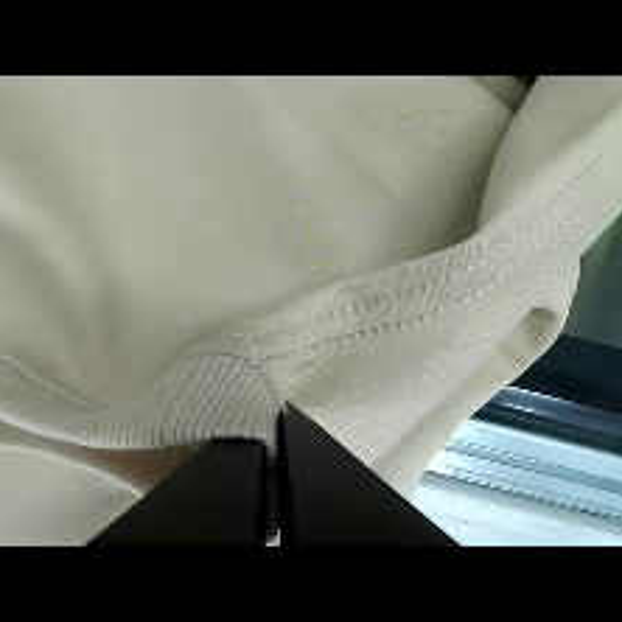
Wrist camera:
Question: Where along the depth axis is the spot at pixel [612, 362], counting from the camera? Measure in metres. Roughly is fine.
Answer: 0.34 metres.

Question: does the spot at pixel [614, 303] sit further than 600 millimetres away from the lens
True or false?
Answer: False.

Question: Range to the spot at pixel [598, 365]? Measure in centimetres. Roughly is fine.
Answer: 35 centimetres.

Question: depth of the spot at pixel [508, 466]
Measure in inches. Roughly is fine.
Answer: 15 inches.

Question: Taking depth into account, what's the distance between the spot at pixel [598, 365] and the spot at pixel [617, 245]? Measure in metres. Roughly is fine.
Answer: 0.06 metres.

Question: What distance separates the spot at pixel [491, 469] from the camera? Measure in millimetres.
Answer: 371 millimetres.

